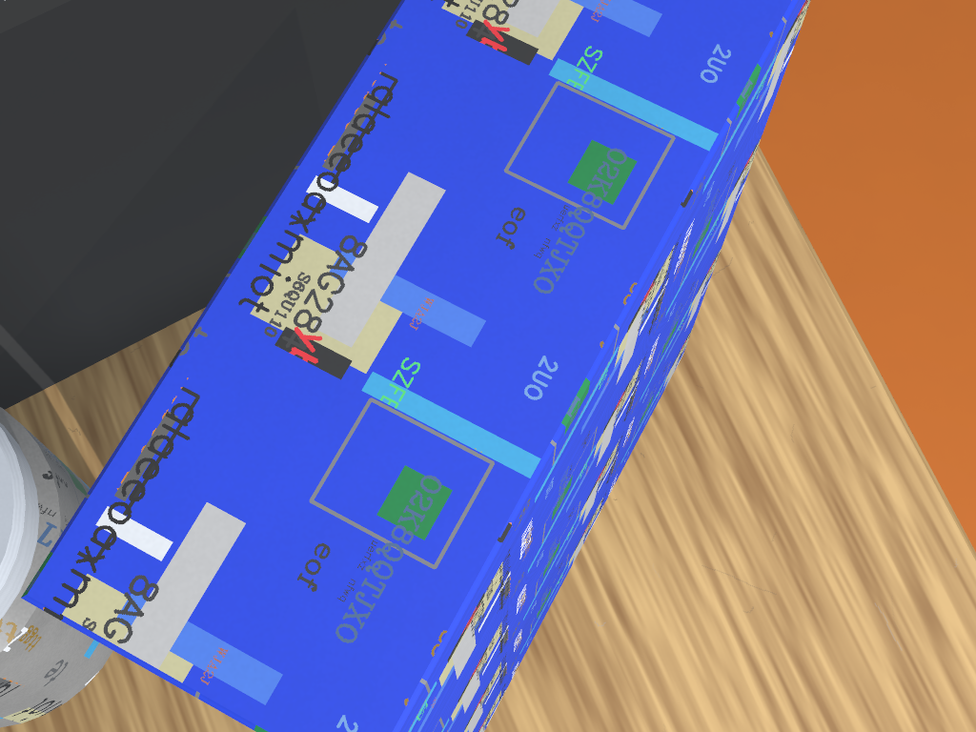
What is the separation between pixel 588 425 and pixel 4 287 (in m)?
0.20

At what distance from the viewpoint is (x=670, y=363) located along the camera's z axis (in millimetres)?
415

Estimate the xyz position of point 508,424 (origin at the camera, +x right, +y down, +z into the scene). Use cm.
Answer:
(0.3, 0.9, 22.4)

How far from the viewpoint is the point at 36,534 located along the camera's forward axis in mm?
353

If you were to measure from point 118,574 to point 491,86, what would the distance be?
95 mm

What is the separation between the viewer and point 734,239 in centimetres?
47.1

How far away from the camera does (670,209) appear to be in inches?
9.23

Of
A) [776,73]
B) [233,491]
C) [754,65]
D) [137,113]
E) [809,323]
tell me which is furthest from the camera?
[809,323]

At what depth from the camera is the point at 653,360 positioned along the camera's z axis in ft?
1.12

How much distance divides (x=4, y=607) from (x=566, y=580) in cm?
16.2

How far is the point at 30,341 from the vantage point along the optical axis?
1.397ft

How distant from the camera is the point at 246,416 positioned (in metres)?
0.23

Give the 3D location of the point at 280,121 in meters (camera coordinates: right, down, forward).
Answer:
(-0.053, -0.063, 0.390)

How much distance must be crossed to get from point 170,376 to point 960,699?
28.5 cm

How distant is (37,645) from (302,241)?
0.18 m

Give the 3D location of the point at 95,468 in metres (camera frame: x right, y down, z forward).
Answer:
(-0.116, 0.030, 0.450)

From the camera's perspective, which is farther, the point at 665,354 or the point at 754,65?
the point at 665,354

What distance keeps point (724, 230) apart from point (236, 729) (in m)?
0.20

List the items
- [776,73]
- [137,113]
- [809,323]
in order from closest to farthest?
[776,73], [137,113], [809,323]

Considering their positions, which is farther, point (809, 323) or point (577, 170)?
point (809, 323)

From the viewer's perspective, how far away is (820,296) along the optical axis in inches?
18.31

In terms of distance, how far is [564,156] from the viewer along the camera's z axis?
23.7 centimetres

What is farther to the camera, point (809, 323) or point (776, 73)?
point (809, 323)
